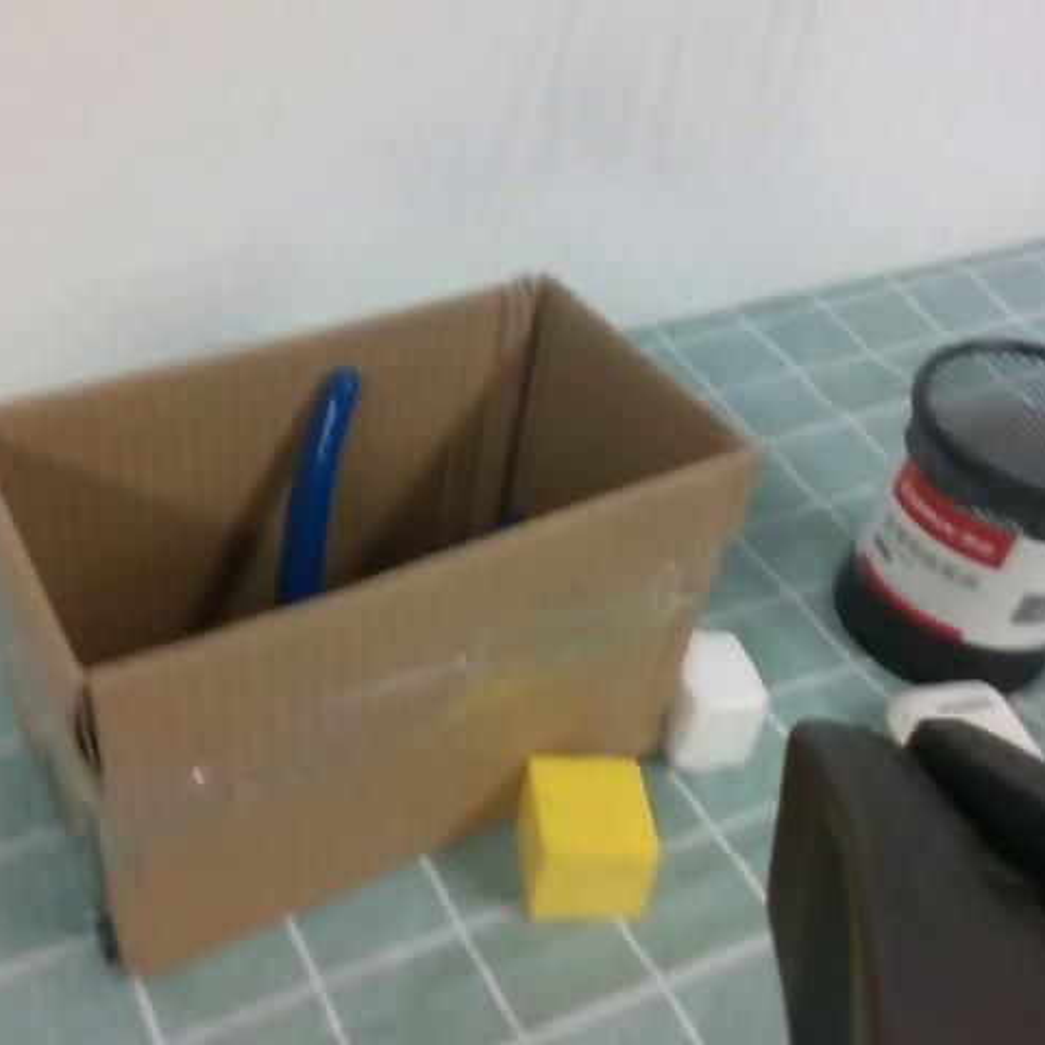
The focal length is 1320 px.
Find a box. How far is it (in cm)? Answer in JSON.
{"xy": [249, 756], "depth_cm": 34.0}
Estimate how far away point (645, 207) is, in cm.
63.1
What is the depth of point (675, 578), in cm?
38.8
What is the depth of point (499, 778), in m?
0.418
